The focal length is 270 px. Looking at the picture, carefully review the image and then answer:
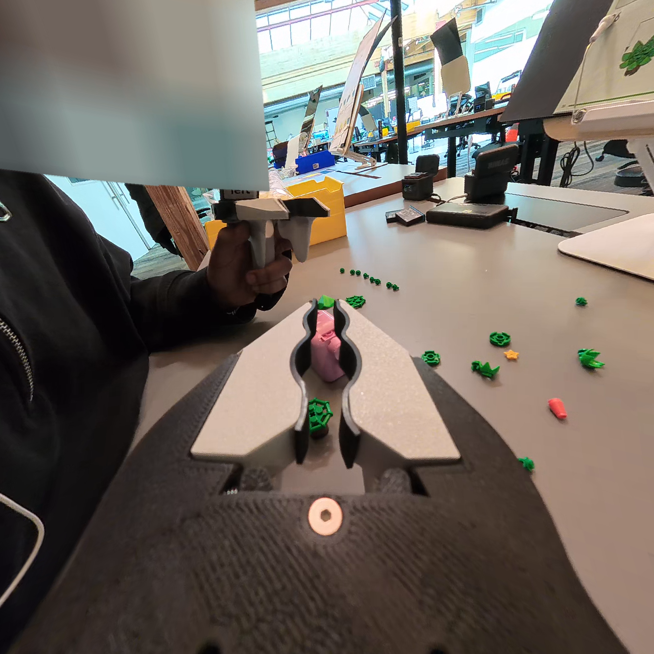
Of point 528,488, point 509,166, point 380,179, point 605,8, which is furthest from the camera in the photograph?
point 380,179

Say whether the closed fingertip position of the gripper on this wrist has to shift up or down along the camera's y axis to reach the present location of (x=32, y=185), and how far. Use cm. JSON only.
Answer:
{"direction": "up", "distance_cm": 11.9}

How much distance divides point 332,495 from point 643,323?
0.309 metres

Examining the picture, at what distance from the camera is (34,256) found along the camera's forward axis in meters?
0.244

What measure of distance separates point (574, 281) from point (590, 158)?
4.328m

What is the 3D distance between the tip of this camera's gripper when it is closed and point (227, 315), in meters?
0.242

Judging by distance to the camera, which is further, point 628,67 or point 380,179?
point 380,179

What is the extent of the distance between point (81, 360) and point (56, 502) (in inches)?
4.51

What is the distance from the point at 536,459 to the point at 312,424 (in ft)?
0.449

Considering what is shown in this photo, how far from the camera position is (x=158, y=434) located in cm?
6.8

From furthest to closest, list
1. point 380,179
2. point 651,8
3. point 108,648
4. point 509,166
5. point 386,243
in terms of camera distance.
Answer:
point 380,179
point 509,166
point 386,243
point 651,8
point 108,648

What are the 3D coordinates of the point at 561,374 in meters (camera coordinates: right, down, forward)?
(0.173, 0.035, 0.202)

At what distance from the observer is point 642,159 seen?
0.901 feet

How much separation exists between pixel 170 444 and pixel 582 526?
0.187 m

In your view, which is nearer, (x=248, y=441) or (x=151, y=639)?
(x=151, y=639)

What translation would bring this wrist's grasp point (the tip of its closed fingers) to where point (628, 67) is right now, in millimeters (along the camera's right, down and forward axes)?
(266, -214, 89)

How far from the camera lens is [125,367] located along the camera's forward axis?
1.010ft

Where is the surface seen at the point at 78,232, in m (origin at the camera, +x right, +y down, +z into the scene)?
(-0.260, -0.099, 0.287)

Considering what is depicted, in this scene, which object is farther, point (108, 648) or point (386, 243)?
point (386, 243)

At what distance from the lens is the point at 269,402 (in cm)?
7.7

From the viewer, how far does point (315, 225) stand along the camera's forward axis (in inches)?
22.36

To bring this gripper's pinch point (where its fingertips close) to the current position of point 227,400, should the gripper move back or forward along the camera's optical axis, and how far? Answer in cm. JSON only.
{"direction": "back", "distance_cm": 7.5}

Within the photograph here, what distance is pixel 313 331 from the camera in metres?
0.123

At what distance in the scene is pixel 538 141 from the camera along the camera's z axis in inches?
80.75

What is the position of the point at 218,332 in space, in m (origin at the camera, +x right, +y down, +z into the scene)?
(-0.147, 0.008, 0.373)

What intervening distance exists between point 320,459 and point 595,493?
15.2cm

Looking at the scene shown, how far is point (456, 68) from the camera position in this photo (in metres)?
2.155
